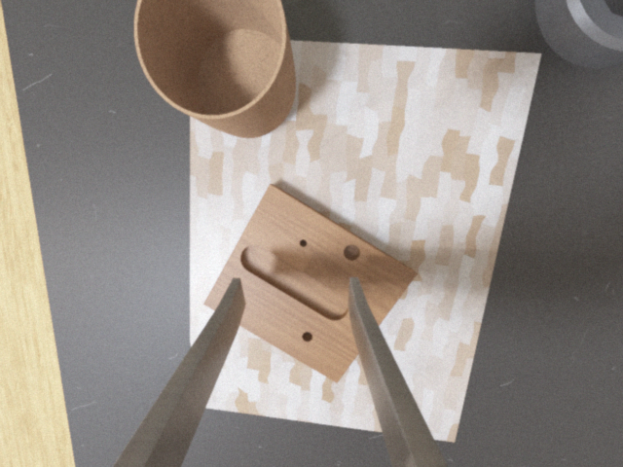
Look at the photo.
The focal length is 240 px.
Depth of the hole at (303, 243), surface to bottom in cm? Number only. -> 1
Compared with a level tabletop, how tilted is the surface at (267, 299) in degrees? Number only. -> 0
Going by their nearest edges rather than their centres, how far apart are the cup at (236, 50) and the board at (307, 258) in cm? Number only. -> 3
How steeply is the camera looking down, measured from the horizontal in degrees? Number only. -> 80
